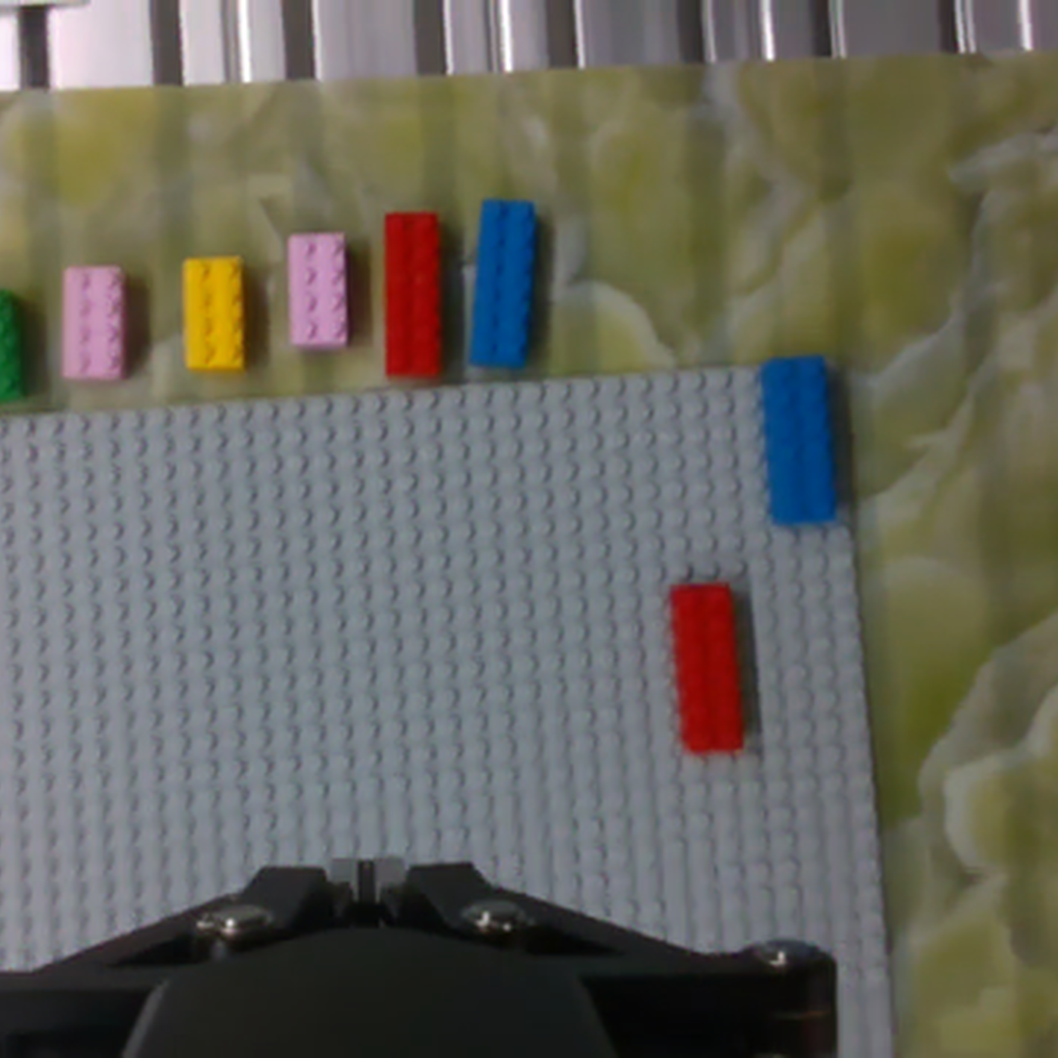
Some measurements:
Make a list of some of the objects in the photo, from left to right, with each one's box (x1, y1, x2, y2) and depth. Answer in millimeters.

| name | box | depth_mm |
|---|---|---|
| pink lego brick | [62, 267, 126, 379] | 385 |
| yellow lego brick | [185, 259, 247, 370] | 386 |
| purple lego brick | [288, 232, 350, 350] | 388 |
| red lego brick | [385, 212, 444, 379] | 388 |
| blue lego brick | [470, 200, 538, 367] | 389 |
| red lego brick | [670, 585, 744, 755] | 381 |
| blue lego brick | [761, 356, 838, 526] | 385 |

